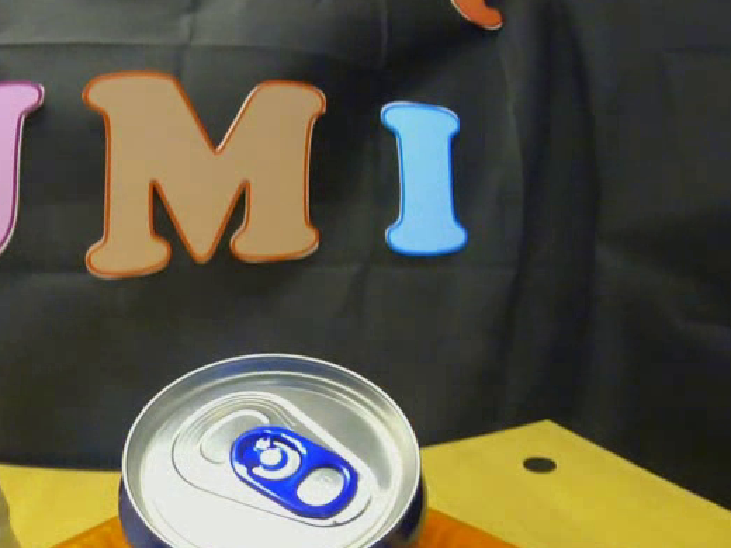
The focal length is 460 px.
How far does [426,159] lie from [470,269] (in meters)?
0.21

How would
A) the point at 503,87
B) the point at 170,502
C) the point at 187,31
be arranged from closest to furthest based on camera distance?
1. the point at 170,502
2. the point at 187,31
3. the point at 503,87

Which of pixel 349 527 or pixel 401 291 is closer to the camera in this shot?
pixel 349 527

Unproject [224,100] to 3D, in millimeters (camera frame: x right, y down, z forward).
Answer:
(-179, -268, 534)

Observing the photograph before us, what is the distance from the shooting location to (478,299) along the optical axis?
0.72 m

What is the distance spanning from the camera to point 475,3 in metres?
0.67

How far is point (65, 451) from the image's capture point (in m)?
0.50

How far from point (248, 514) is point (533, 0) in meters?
0.95

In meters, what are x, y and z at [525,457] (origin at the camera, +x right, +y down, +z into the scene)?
(0.267, 0.321, 0.623)

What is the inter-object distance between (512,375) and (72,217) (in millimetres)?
756

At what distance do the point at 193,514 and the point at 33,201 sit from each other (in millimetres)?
555

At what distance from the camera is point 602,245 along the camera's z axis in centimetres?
74.9

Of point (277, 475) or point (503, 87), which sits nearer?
point (277, 475)

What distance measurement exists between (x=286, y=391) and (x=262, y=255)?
1.655ft

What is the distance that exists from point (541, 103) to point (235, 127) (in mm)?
535

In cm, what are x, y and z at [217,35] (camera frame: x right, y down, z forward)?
(-18.9, -38.5, 51.7)

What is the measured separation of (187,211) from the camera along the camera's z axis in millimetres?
533

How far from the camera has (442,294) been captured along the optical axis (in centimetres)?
70.8

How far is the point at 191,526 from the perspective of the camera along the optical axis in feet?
0.25

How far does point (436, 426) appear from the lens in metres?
0.75

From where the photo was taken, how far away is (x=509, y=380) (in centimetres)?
75.7

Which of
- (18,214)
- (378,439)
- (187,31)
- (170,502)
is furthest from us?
(187,31)

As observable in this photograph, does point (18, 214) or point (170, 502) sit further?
point (18, 214)
